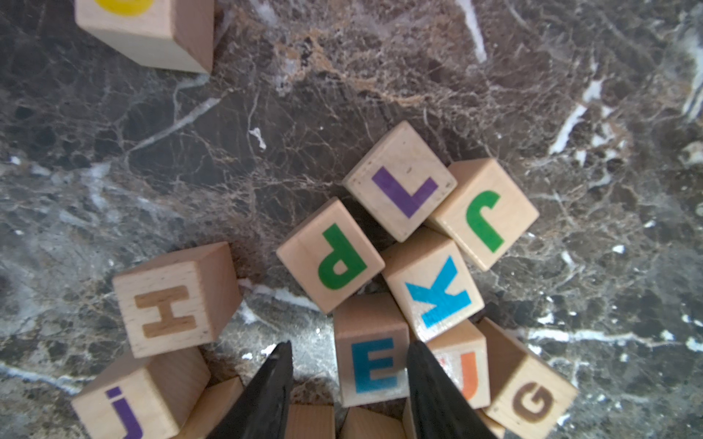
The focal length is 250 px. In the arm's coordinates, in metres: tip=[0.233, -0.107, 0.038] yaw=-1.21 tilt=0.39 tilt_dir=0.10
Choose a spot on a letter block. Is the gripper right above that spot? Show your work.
Letter block: at (401, 182)
Spot straight below the gripper: (345, 352)
Offset right in the image ≈ 0.021 m
Offset up in the image ≈ 0.061 m
Image right, in the arm's axes = (cos(yaw), sin(yaw)) = (cos(-1.21), sin(-1.21)) = (0.353, -0.936)
Image up, in the arm's axes = (-sin(yaw), cos(yaw)) = (0.936, 0.353)
Move = offset right × image right + offset up × image up = 0.021 × (0.353, -0.936) + 0.061 × (0.936, 0.353) = (0.065, 0.002) m
New position = tip + move = (0.233, -0.107) + (0.065, 0.002) = (0.298, -0.105) m
Length of the move = √(0.065² + 0.002²) = 0.065 m
Lined up (within 0.02 m)? 0.065 ≥ 0.02, so no
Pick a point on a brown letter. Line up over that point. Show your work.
Brown letter: at (159, 299)
Spot straight below the gripper: (345, 352)
Offset right in the image ≈ -0.065 m
Offset up in the image ≈ 0.022 m
Image right, in the arm's axes = (cos(yaw), sin(yaw)) = (cos(-1.21), sin(-1.21)) = (0.353, -0.936)
Image up, in the arm's axes = (-sin(yaw), cos(yaw)) = (0.936, 0.353)
Move = offset right × image right + offset up × image up = -0.065 × (0.353, -0.936) + 0.022 × (0.936, 0.353) = (-0.002, 0.069) m
New position = tip + move = (0.233, -0.107) + (-0.002, 0.069) = (0.231, -0.038) m
Length of the move = √((-0.002)² + 0.069²) = 0.069 m
Lined up before moving (within 0.02 m)? 0.069 ≥ 0.02, so no
